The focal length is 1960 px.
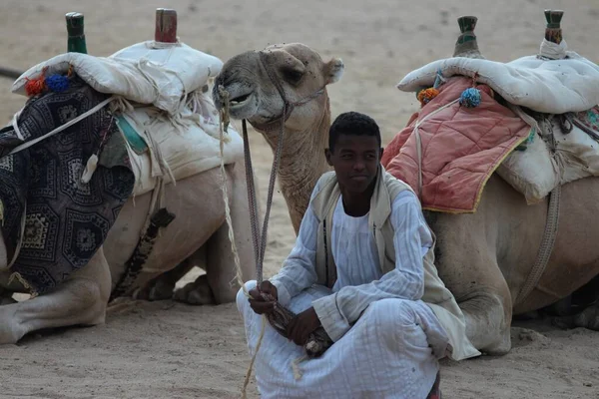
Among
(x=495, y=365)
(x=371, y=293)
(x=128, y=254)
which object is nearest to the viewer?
(x=371, y=293)

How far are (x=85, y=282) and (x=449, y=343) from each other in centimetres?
345

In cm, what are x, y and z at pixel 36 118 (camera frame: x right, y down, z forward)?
(-141, -43, 1050)

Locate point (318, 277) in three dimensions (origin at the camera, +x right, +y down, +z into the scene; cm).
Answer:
(8, 33, 825)

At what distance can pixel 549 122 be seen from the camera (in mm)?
10425

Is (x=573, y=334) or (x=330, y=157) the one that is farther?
(x=573, y=334)

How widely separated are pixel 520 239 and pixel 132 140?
2.27 m

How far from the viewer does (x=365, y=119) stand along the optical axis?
7.73 metres

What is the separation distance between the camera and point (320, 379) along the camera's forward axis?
742cm

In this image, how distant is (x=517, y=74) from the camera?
402 inches

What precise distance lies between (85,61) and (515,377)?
10.2ft

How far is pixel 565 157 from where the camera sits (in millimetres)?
10444

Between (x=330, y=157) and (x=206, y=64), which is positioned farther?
(x=206, y=64)

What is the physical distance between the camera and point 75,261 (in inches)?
409

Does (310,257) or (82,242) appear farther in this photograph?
(82,242)

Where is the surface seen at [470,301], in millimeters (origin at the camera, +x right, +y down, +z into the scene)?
(819, 490, 9398)

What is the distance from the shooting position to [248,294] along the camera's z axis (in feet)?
25.7

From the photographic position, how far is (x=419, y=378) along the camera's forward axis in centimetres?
746

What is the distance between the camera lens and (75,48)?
11.3 m

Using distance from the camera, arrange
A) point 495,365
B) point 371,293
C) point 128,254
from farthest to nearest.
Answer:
1. point 128,254
2. point 495,365
3. point 371,293

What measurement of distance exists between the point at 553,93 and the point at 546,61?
0.93 meters

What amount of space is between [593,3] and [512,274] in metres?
25.4

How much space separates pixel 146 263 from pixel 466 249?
267 centimetres
